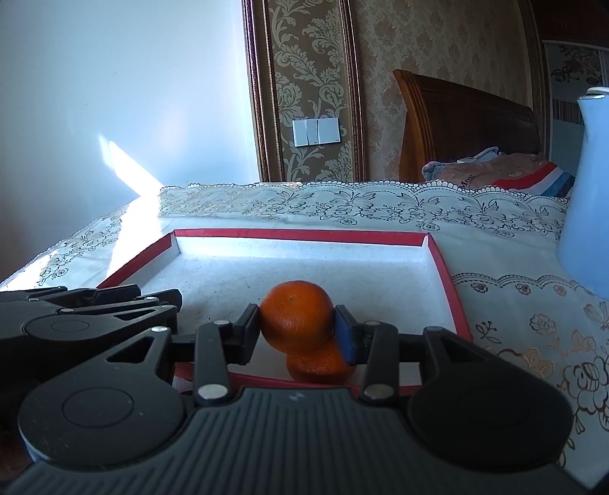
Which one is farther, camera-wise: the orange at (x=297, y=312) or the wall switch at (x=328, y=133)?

The wall switch.

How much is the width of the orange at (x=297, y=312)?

3.4 centimetres.

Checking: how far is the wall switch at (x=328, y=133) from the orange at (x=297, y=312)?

89.6 centimetres.

